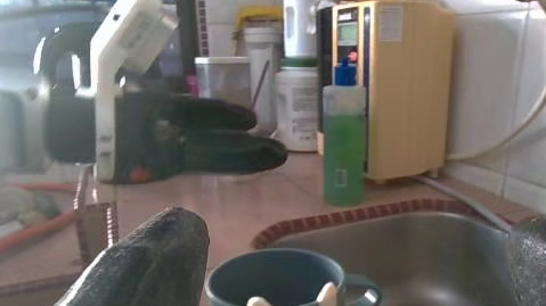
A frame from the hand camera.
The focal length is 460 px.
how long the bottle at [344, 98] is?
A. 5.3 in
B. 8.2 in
B
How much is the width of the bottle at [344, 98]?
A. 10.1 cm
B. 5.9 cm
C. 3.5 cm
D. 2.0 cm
B
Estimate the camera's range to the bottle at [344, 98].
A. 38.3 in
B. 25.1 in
B
